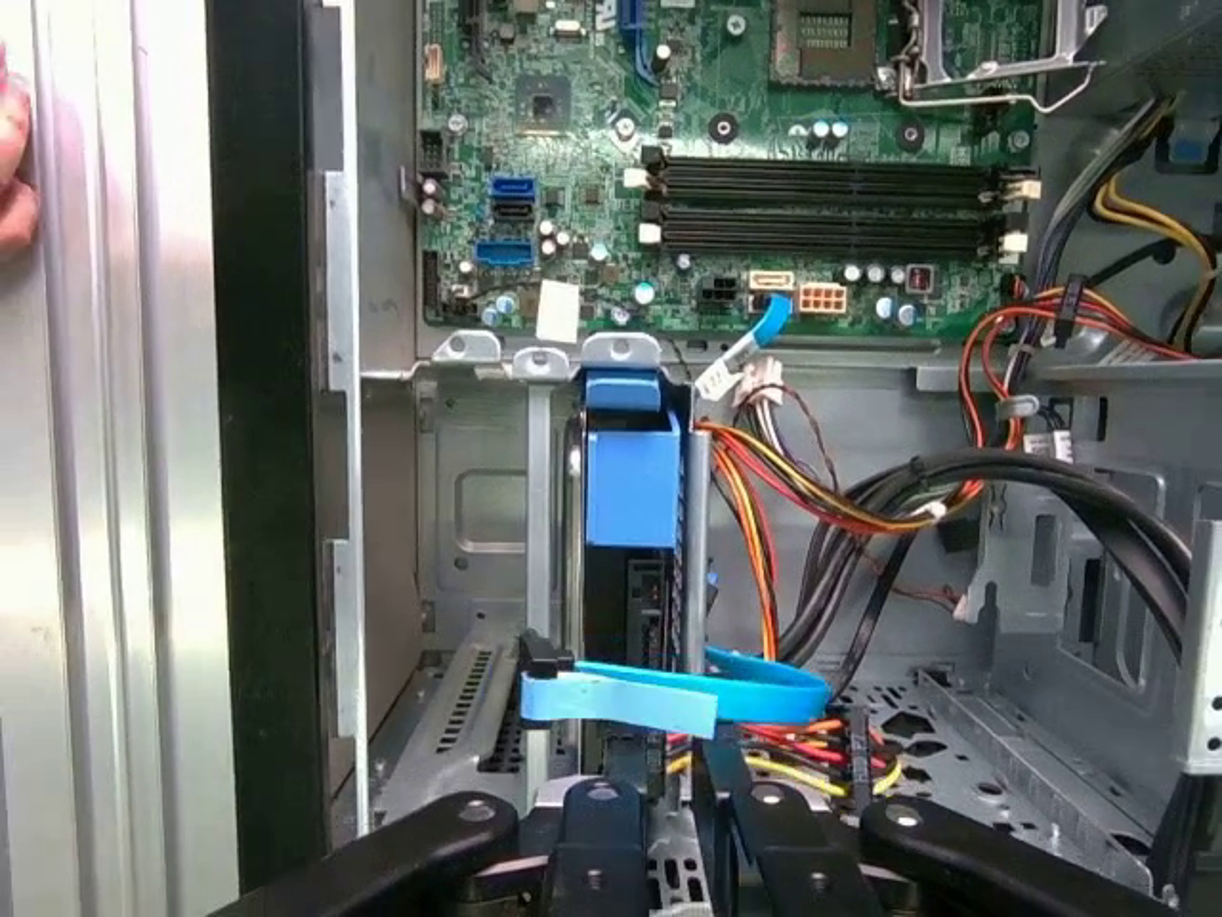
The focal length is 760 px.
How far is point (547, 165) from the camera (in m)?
0.308
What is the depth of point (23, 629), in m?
0.343
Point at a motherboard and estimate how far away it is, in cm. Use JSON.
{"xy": [680, 161], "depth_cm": 30.3}
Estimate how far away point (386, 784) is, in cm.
21.4
